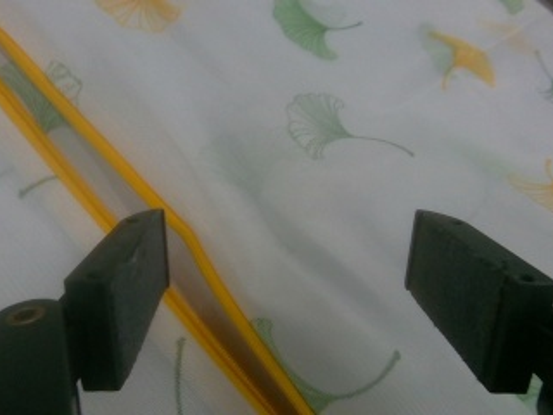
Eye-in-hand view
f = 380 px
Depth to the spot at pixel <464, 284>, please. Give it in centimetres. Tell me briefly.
Roughly 8.2cm.
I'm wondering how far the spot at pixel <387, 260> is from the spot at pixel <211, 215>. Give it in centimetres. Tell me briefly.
~7.6cm
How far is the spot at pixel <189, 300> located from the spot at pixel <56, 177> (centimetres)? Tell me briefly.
6.5cm or so.
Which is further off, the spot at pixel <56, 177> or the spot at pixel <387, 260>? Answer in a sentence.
My answer is the spot at pixel <387, 260>.
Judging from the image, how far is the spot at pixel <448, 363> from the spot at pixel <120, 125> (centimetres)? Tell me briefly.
Best guess: 15.8cm.
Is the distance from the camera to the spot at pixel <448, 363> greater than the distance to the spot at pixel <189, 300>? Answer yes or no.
yes
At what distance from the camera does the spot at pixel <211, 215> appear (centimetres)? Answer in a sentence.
Its depth is about 14.3cm.
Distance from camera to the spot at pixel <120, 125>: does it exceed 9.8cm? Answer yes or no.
yes
